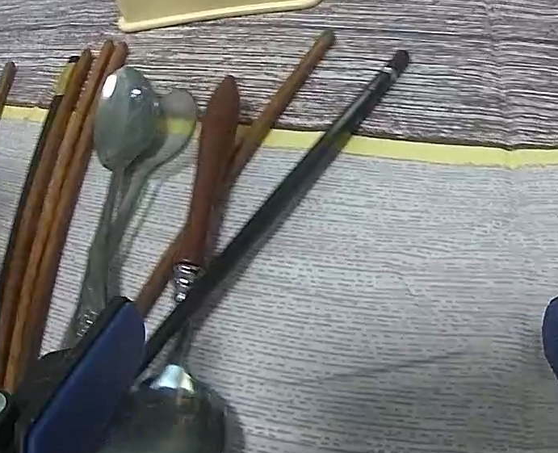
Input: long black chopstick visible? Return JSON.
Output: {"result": true}
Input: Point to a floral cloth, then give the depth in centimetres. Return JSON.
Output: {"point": null, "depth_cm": null}
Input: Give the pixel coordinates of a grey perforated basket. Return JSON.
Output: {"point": null}
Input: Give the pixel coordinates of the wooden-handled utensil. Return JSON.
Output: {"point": [211, 154]}
